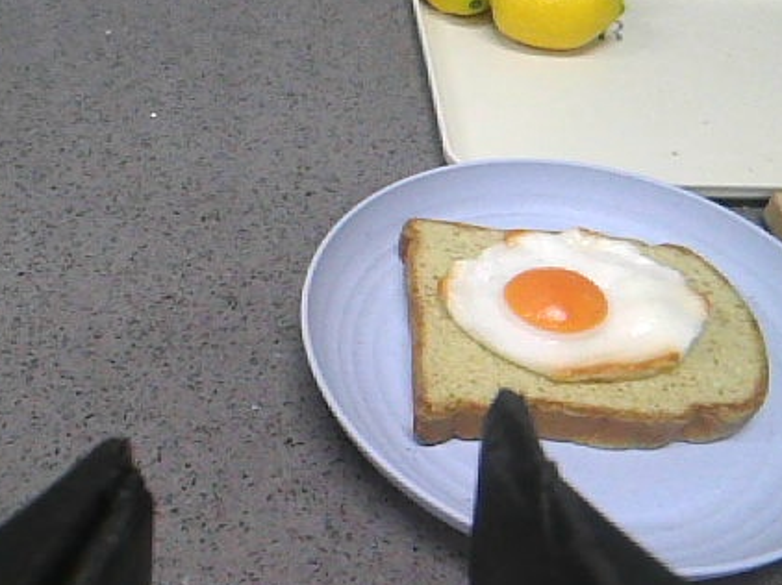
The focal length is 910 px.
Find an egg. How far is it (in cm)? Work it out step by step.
Pixel: (573, 306)
Endpoints: (445, 305), (706, 305)
Apparent size = 706 − 445 = 261 px
Real size ≈ 10.4 cm
Depth = focal length × real size ÷ apparent size = 910 × 10.4 ÷ 261 = 36.3 cm
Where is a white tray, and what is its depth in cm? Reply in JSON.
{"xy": [729, 86], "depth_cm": 56.8}
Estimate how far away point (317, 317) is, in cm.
36.6
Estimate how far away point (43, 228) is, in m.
0.44
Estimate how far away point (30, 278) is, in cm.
40.9
